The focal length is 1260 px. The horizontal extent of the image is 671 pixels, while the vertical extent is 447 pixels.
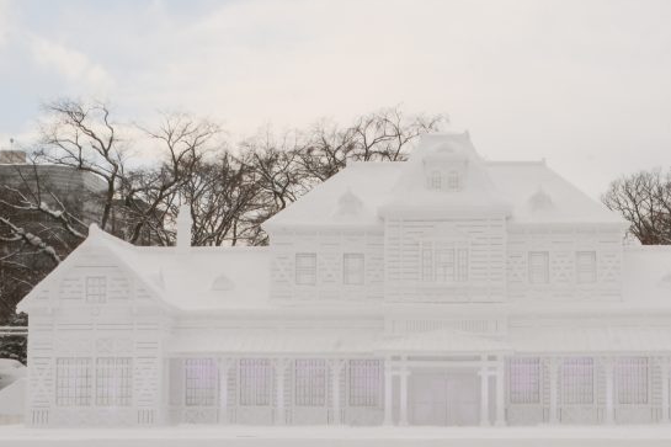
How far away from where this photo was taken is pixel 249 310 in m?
37.9

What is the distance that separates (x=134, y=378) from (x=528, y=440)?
17.5 meters

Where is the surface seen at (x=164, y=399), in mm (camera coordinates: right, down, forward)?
(-4924, 5094, 37258)

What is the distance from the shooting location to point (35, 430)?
33.2 m

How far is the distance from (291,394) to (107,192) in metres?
23.2

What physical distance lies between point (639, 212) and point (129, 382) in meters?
37.5

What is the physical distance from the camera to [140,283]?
36.9 meters

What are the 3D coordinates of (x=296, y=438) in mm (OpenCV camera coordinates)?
(-684, 3818, 22618)

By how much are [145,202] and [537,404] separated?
2791 cm

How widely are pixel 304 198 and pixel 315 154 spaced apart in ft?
70.4

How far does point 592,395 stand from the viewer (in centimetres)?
3626

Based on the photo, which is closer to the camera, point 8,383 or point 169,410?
point 169,410

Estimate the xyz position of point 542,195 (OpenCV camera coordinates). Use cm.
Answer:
(634, -87, 3834)

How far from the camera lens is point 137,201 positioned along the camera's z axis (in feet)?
192

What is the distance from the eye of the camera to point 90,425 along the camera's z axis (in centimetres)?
3695

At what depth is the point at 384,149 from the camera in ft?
200

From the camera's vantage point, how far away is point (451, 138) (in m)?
38.7

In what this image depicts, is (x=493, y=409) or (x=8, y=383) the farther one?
(x=8, y=383)

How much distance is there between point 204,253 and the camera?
137ft

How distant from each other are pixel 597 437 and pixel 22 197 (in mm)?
40220
